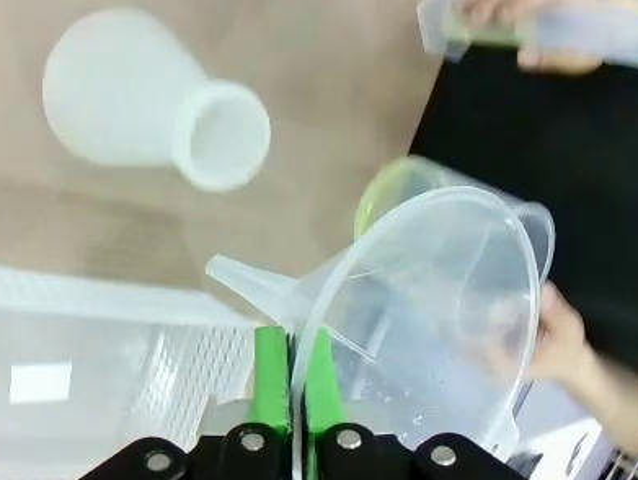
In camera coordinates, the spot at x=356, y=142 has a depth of 21.2 inches.
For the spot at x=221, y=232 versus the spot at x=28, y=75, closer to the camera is the spot at x=28, y=75.
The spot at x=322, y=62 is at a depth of 19.0 inches.
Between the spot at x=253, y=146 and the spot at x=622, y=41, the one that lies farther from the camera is the spot at x=622, y=41.
